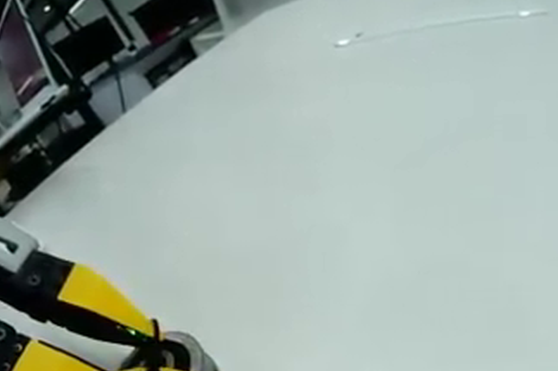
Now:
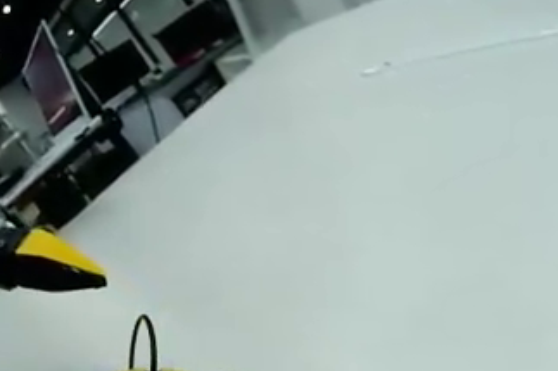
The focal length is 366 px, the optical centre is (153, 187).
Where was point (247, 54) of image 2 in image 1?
[222, 31]
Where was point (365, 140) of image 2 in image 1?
[331, 104]
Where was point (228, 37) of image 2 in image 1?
[204, 15]
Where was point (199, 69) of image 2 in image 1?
[173, 47]
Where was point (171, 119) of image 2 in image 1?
[141, 91]
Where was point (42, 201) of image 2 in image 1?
[12, 176]
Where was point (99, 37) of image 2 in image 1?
[75, 13]
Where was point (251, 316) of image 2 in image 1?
[202, 276]
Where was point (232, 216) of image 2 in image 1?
[190, 178]
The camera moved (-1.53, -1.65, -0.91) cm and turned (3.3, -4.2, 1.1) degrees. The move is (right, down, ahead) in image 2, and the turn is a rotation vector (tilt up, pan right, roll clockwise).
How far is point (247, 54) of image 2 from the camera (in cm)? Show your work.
Same point in image 1: (222, 31)
Lens distortion: too large to triangulate
Estimated depth ≈ 171.8 cm
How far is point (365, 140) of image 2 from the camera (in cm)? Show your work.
Same point in image 1: (331, 104)
Lens distortion: too large to triangulate
Estimated depth ≈ 27.9 cm
